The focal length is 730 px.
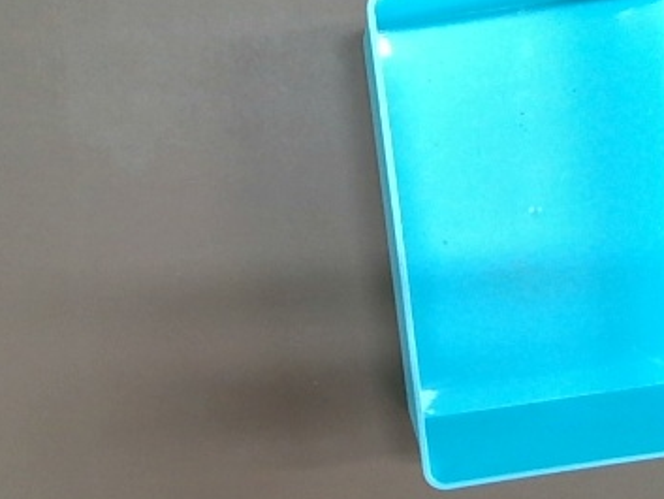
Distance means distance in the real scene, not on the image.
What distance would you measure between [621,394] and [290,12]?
1.260ft

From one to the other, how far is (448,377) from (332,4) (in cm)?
29.4

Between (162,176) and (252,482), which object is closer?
(162,176)

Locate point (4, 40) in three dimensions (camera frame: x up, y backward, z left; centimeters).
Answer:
(15.3, -51.7, 24.0)

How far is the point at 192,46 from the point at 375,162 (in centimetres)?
15.9

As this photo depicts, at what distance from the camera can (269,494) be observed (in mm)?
578

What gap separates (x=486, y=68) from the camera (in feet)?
1.79

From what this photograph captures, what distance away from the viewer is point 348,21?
0.54m

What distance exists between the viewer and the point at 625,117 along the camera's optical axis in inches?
22.00

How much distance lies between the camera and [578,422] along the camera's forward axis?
0.54 metres

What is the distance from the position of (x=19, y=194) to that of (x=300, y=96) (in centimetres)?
22.3

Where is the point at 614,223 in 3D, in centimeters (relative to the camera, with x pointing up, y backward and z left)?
(1.9, -56.9, -21.0)

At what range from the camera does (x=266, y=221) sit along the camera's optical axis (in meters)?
0.55

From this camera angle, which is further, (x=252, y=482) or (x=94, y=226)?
(x=252, y=482)

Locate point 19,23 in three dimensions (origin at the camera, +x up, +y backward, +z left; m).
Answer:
(0.165, -0.517, 0.228)

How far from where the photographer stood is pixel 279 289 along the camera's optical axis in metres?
0.56

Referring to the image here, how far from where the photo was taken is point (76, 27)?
520 mm

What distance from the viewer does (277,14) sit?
1.743ft

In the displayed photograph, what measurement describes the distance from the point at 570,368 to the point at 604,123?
0.19 meters

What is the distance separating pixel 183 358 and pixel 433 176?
0.775ft

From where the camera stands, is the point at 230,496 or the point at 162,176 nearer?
the point at 162,176
